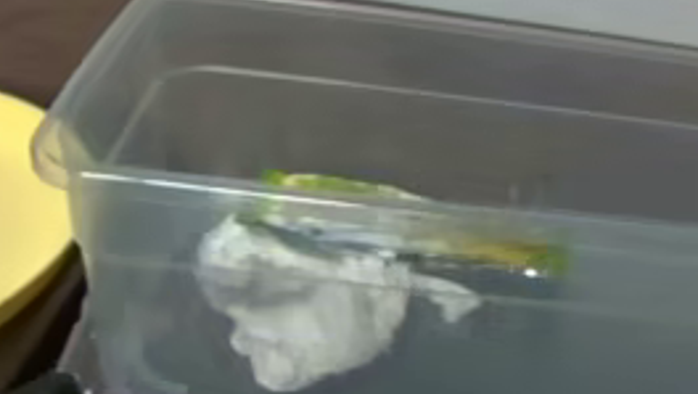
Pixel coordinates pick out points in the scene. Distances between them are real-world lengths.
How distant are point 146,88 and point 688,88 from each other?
21.5 centimetres

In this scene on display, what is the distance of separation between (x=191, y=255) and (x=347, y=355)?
0.061 meters

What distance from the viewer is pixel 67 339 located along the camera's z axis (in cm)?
32.9

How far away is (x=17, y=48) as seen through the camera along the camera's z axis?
50.6 cm

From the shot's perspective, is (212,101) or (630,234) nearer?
(630,234)

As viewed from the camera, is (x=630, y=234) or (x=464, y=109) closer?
(x=630, y=234)

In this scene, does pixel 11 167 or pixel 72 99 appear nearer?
pixel 72 99

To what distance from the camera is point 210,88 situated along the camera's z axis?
0.351m

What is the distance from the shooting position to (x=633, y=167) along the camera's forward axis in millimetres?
368

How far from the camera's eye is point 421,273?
0.265 m

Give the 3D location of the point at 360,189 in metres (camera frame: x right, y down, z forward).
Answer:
(0.006, -0.004, 0.367)

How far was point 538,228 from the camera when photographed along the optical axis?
0.797 feet

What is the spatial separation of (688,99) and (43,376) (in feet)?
0.872

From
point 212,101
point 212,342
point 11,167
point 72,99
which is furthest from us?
point 11,167

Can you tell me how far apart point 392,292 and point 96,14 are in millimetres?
357

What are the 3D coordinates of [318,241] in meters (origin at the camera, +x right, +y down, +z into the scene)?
(-0.008, 0.013, 0.261)

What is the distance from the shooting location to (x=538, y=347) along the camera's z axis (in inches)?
10.98

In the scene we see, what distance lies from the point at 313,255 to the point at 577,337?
0.293ft

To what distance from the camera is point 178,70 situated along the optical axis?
1.116 ft

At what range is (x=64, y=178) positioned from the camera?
255 mm

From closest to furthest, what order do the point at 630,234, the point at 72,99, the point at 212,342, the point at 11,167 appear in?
the point at 630,234 < the point at 72,99 < the point at 212,342 < the point at 11,167

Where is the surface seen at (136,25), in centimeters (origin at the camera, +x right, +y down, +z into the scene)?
(-7.3, -6.1, 31.4)

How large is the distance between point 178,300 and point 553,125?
16.9 centimetres
